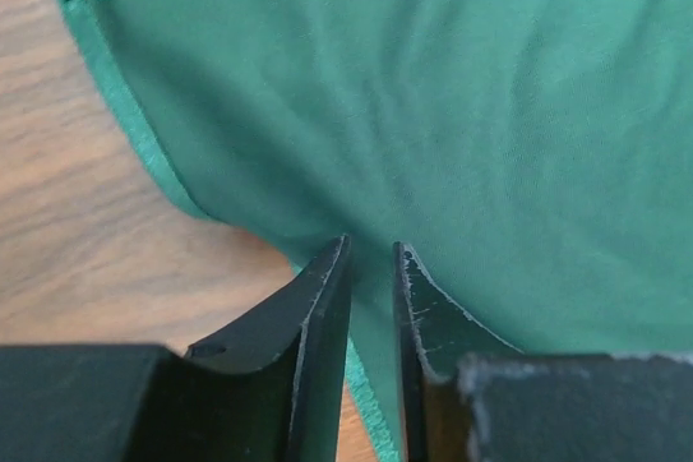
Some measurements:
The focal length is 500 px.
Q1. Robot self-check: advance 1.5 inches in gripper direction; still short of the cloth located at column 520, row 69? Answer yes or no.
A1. Yes

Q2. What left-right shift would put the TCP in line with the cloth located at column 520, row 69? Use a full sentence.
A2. The sideways correction needed to align the end effector with the cloth located at column 520, row 69 is 2.0 inches to the right.

